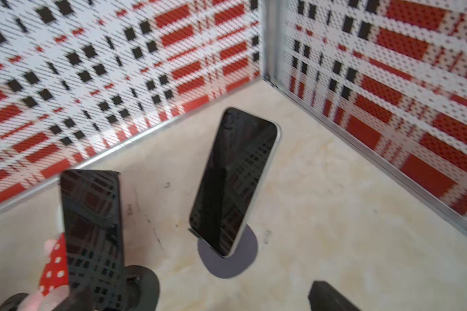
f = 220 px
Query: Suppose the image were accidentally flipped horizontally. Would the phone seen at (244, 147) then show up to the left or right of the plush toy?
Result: Left.
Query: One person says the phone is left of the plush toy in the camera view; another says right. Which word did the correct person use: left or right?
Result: Right.
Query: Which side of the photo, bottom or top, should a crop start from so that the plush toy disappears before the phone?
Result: Bottom.
